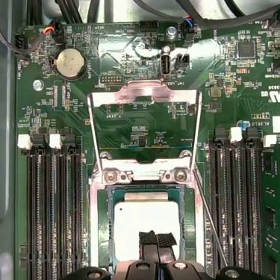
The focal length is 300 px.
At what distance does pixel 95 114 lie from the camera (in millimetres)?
204

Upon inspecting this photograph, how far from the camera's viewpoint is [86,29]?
0.207 meters

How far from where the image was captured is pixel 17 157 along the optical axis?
20.3cm

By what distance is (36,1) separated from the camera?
0.221 meters

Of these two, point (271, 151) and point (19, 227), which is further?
point (19, 227)

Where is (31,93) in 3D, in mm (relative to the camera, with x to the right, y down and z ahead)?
(-77, -33, 206)

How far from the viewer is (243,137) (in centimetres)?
19.3

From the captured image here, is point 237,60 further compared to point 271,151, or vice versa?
point 237,60

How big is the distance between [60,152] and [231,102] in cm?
12.1

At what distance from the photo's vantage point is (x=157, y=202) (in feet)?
0.636

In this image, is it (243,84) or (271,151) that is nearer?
(271,151)

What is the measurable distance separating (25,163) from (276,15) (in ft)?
0.646

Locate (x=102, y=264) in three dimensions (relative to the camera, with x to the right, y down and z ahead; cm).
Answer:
(-2.5, 8.3, 19.9)

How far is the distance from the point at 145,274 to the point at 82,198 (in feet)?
0.343

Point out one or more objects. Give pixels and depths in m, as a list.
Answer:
- levers [213,225]: 0.198 m
- cpu [140,218]: 0.193 m
- cover [145,91]: 0.154 m

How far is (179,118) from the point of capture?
0.667ft

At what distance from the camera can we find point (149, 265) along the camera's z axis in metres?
0.114

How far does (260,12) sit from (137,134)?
11.8 cm
